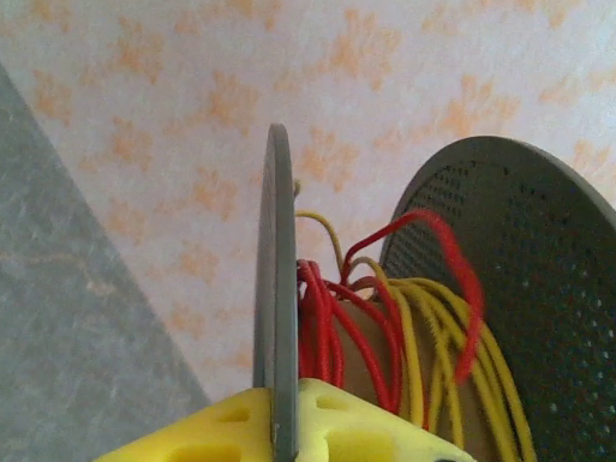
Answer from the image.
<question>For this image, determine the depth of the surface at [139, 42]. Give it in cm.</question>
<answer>I'd estimate 40.4 centimetres.</answer>
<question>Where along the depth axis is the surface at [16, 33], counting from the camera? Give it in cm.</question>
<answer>It's 43.5 centimetres away.</answer>
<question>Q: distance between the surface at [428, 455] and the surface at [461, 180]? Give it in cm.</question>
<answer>About 12.0 centimetres.</answer>
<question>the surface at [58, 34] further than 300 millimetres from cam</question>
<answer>Yep.</answer>
